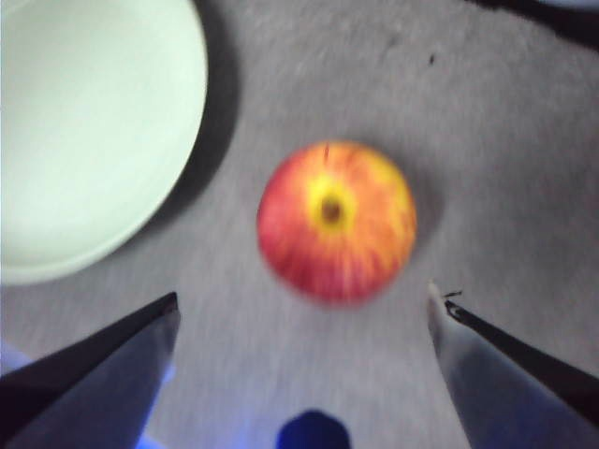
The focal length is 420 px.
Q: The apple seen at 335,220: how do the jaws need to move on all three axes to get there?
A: Right 0.01 m, up 0.01 m and forward 0.06 m
